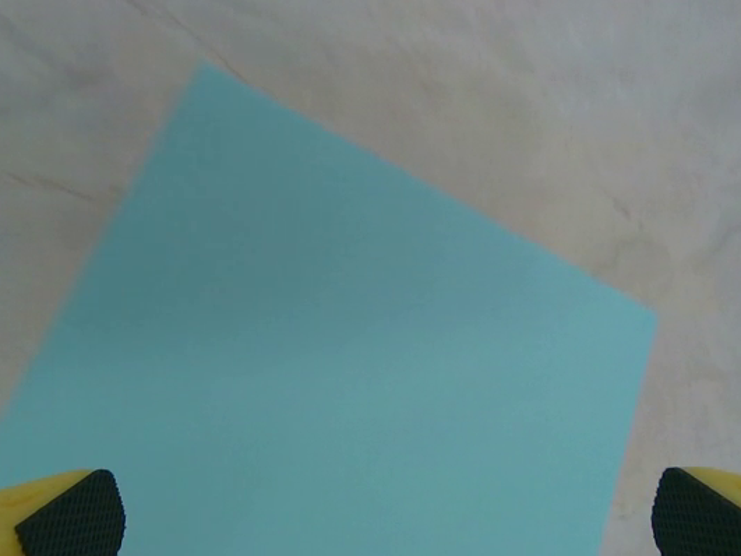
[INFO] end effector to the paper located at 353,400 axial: 0.071 m.
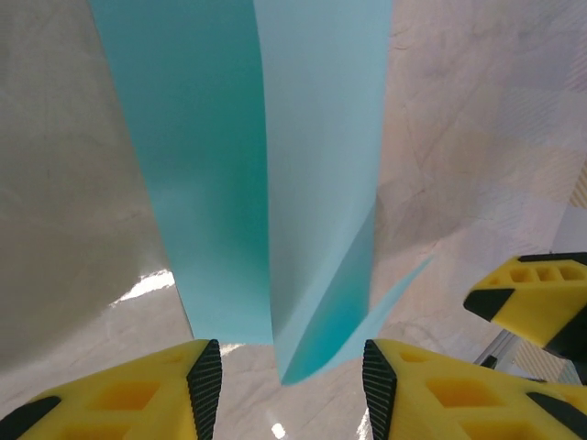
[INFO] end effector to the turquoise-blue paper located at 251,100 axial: 0.042 m.
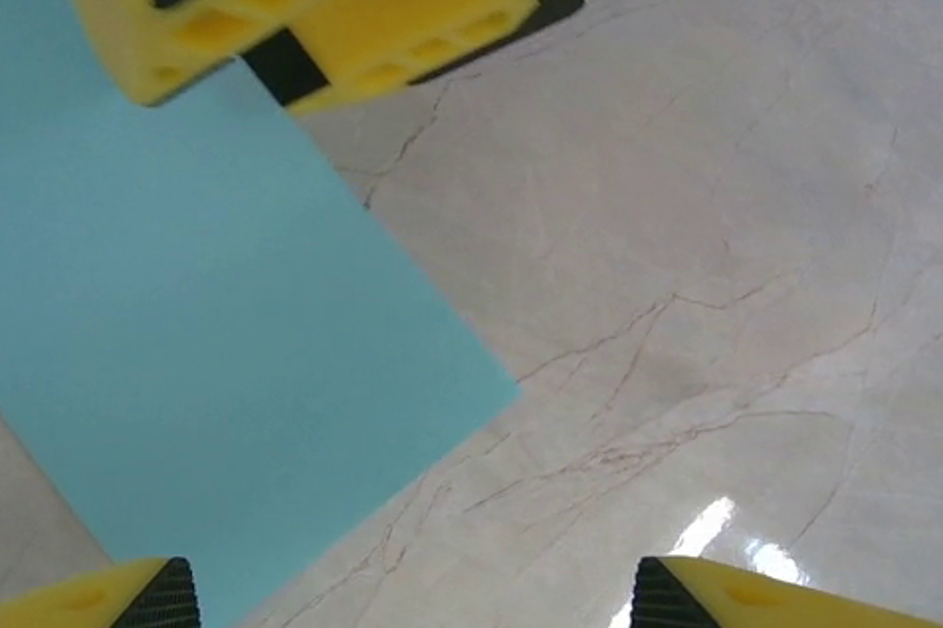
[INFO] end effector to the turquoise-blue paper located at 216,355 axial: 0.096 m.
